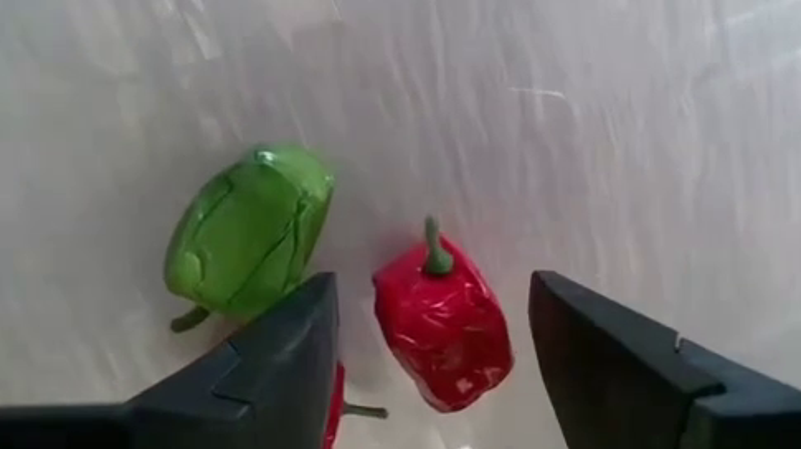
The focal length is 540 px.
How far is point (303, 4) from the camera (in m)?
0.113
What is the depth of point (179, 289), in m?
0.102
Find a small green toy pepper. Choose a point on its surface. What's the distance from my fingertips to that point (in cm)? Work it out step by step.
Where the fingertips would meet: pixel (445, 293), depth ≈ 10.9 cm
Small green toy pepper: pixel (253, 220), depth ≈ 10.1 cm
Ahead = object depth − fingertip depth = 10.1 − 10.9 = -0.8 cm
Right of the fingertips ≈ -3.7 cm
Down from the fingertips ≈ -1.5 cm
Distance = √(ahead² + right² + down²) = √((-0.8)² + (-3.7)² + (-1.5)²) = 4.1 cm
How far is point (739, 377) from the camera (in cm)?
6.5
